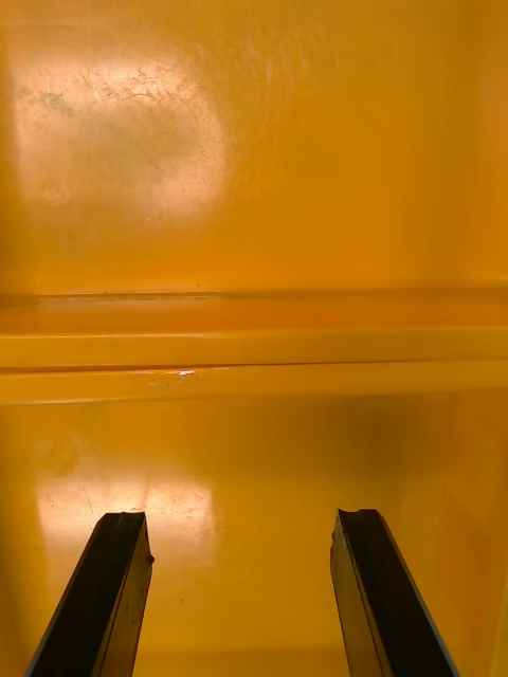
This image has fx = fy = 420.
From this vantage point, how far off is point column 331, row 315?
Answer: approximately 8 inches
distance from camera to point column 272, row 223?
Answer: approximately 9 inches
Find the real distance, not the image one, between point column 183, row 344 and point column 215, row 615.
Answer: approximately 9 inches
